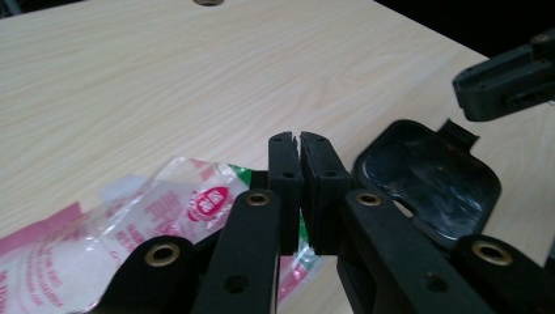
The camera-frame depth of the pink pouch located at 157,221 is 17 cm.
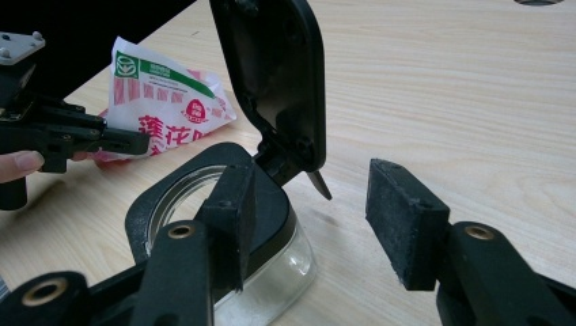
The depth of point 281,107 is 12 cm.
